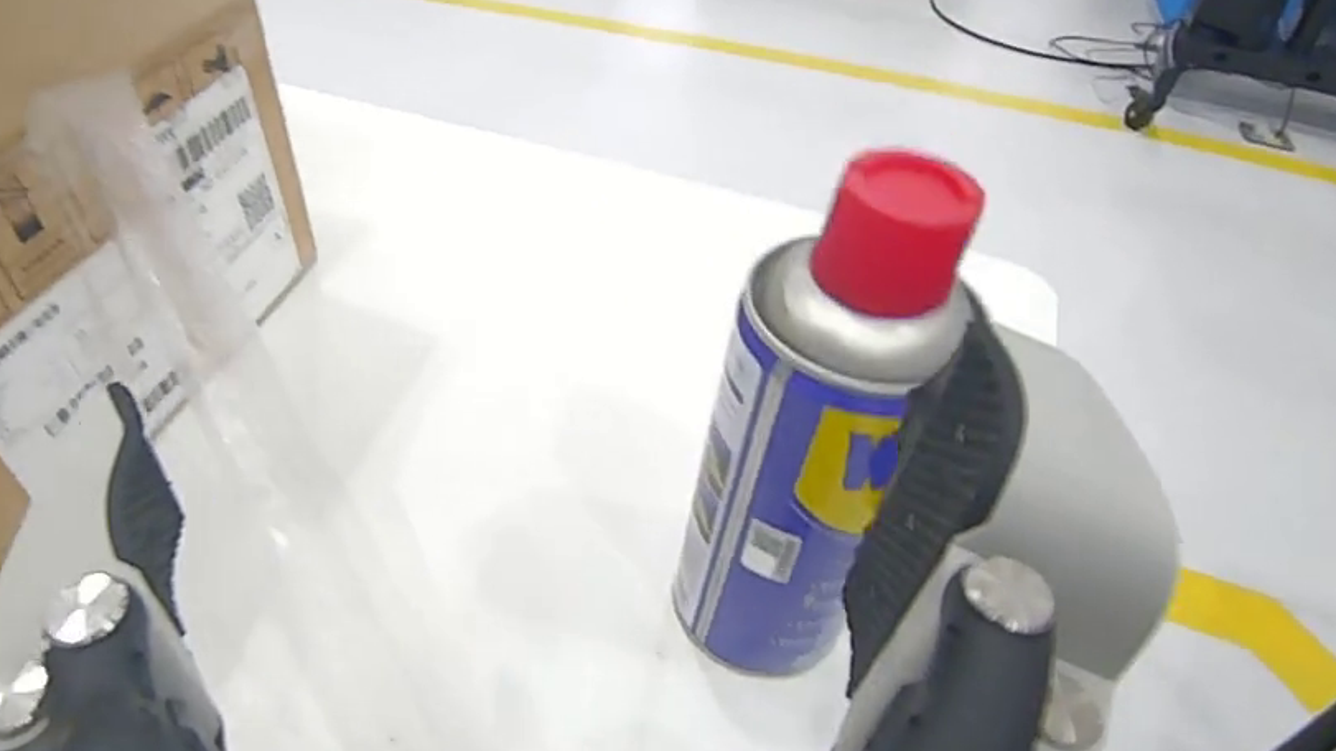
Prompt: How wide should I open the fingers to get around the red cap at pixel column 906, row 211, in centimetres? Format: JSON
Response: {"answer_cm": 3.1}

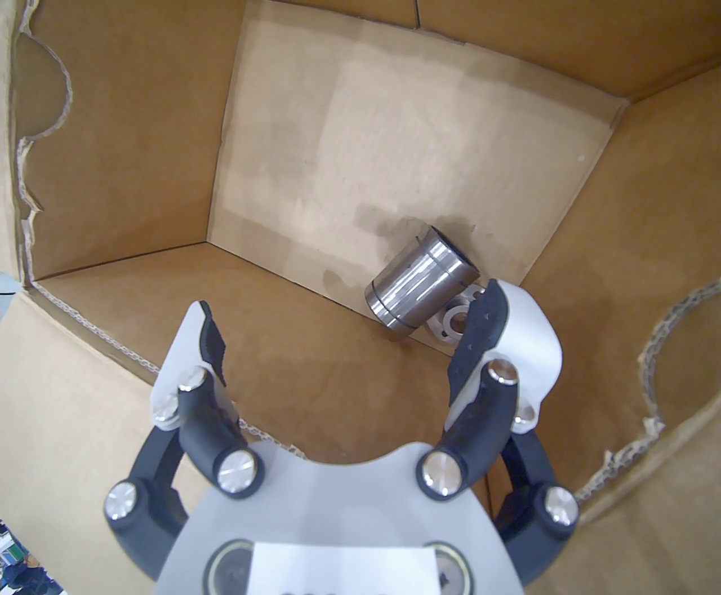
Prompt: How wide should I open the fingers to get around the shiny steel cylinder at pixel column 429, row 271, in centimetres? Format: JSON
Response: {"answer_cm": 4.8}

